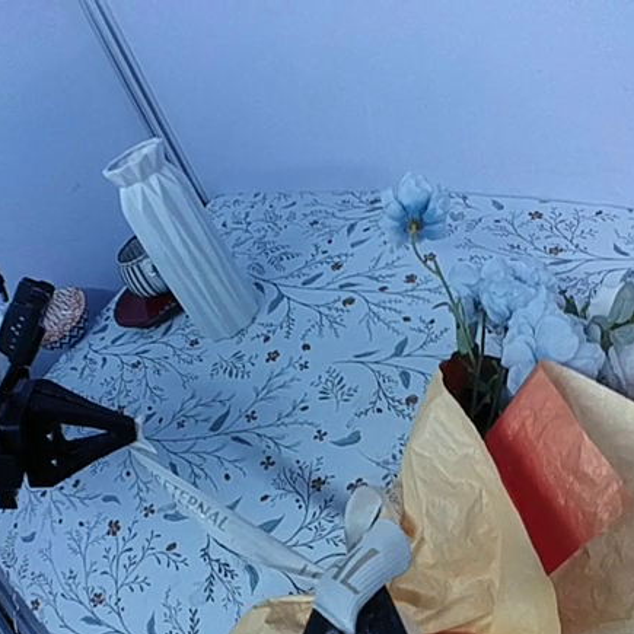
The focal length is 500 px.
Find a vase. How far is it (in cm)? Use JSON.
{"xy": [172, 225], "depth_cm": 47.4}
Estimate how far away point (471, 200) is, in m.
0.624
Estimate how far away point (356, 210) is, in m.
0.695
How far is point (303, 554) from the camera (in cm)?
36.5
